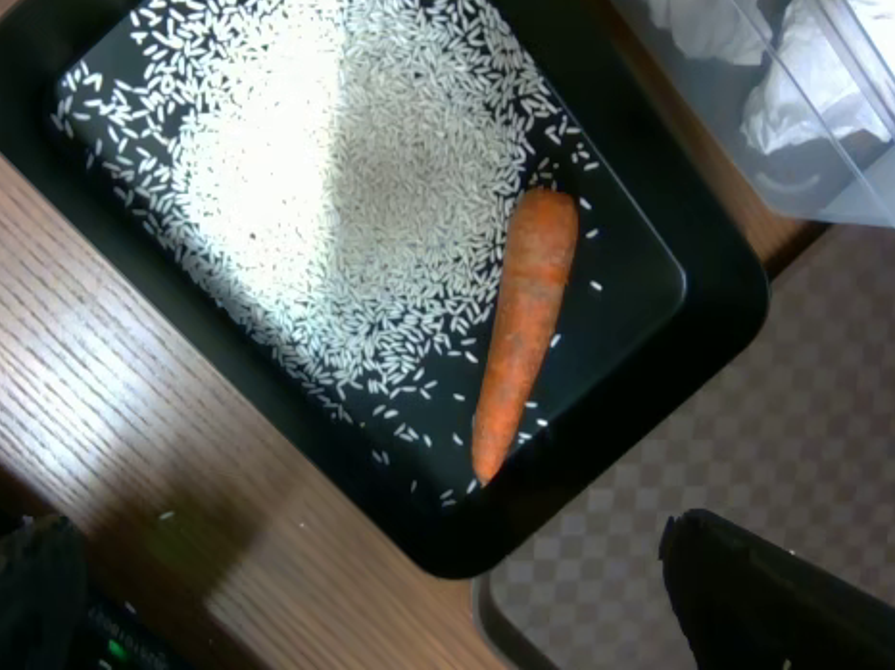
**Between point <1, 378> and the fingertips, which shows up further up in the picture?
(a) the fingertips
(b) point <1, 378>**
b

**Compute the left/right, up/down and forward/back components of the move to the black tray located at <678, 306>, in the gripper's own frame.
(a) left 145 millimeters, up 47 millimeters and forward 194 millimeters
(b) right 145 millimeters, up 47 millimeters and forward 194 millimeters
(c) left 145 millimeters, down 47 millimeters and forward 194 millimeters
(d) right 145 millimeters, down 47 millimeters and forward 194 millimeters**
d

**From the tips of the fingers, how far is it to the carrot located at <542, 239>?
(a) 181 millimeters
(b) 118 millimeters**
a

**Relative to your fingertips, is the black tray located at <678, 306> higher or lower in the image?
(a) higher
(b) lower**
a

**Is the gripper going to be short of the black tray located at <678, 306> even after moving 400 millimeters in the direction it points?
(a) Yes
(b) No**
b

